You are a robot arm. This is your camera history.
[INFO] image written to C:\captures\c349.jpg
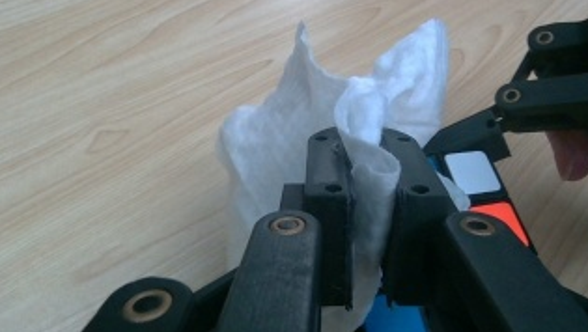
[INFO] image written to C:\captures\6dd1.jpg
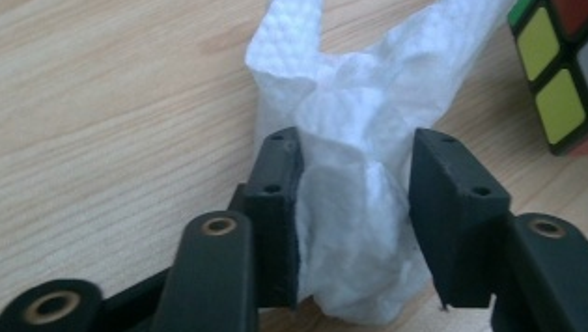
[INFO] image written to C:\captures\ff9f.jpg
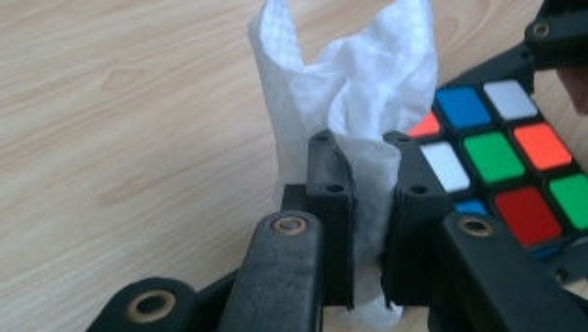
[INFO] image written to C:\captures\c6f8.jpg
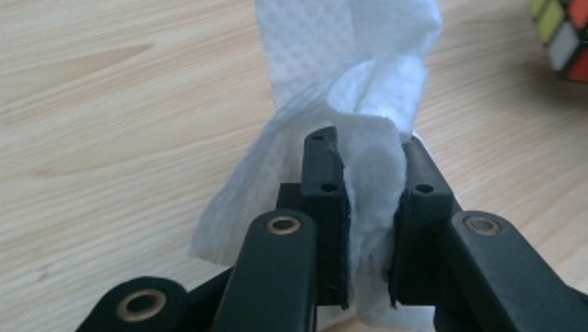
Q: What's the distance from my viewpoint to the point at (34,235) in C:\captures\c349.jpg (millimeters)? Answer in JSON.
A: {"estimate_mm": 179}
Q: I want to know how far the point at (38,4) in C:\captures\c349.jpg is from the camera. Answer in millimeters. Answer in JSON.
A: {"estimate_mm": 257}
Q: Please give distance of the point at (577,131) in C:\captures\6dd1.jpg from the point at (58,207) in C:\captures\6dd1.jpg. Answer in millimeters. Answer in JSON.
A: {"estimate_mm": 146}
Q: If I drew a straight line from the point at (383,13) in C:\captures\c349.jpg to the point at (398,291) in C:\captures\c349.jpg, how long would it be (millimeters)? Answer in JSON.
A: {"estimate_mm": 248}
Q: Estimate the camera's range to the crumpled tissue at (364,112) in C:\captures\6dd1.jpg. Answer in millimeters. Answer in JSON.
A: {"estimate_mm": 88}
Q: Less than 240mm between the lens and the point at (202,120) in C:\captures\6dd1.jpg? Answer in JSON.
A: {"estimate": true}
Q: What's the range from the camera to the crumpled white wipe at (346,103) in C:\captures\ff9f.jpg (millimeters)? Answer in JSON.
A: {"estimate_mm": 93}
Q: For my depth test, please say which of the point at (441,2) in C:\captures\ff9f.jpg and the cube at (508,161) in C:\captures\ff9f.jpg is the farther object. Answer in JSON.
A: {"estimate": "point at (441,2) in C:\\captures\\ff9f.jpg"}
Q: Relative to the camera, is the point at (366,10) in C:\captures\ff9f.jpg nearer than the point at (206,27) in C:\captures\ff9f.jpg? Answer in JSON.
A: {"estimate": false}
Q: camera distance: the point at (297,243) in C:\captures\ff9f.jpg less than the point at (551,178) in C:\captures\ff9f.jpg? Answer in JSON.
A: {"estimate": true}
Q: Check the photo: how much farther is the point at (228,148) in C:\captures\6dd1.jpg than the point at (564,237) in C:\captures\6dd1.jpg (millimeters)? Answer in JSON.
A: {"estimate_mm": 64}
